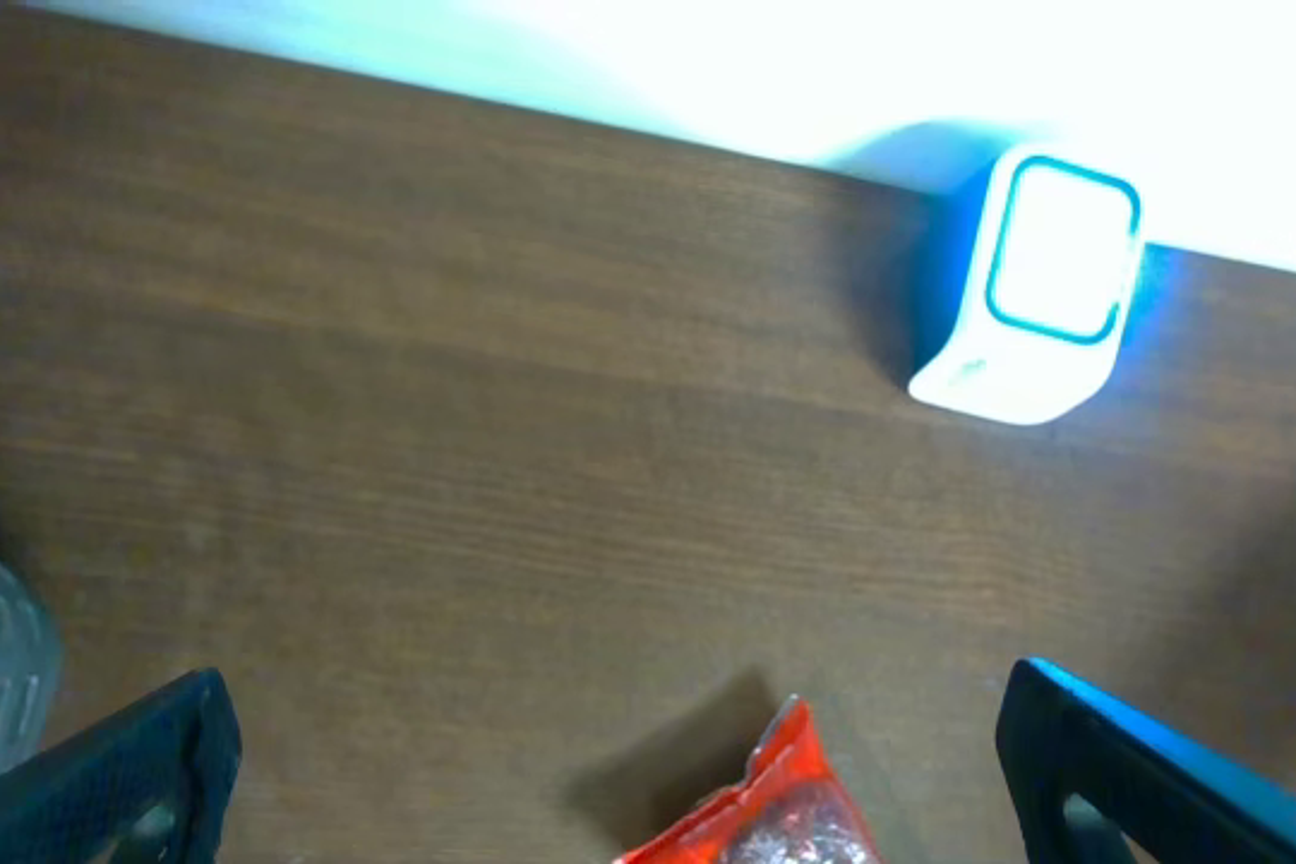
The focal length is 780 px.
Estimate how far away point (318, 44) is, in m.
0.415
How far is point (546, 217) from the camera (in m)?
0.426
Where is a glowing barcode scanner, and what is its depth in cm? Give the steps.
Pixel: (1023, 315)
Edge pixels: (997, 418), (1062, 157)
Apparent size = √((1062 - 997)² + (418 - 157)²) = 269 px
Actual size ≈ 13.8 cm
Depth = focal length · actual size / apparent size = 780 · 13.8 / 269 = 40.0 cm
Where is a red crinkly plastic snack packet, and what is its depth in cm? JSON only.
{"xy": [778, 819], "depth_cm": 33.1}
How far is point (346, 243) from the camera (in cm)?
40.0
